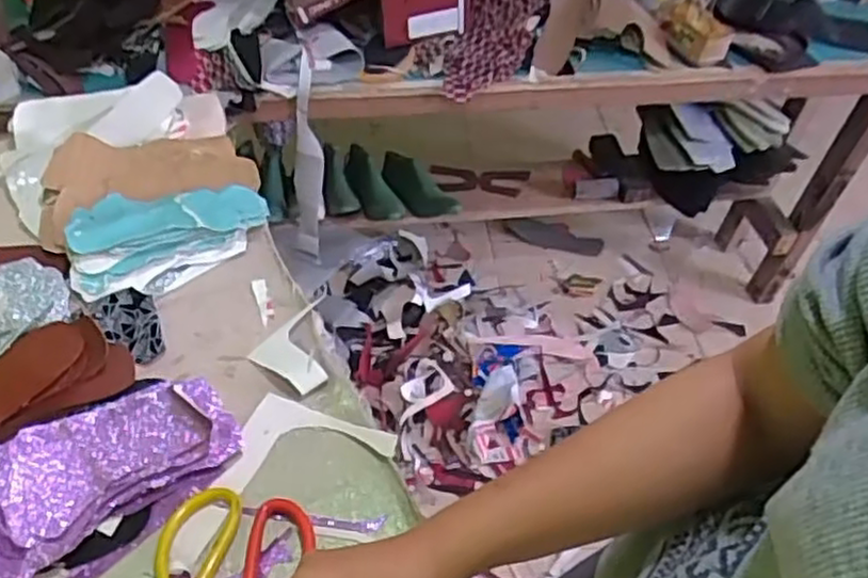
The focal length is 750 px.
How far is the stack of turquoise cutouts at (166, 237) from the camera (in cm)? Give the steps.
Endpoints: (66, 245), (267, 220)
Physical size ≈ 20.6 cm
Apparent size = √((267 - 66)² + (245 - 220)²) = 203 px
Distance = focal length · physical size / apparent size = 750 · 20.6 / 203 = 76.1 cm
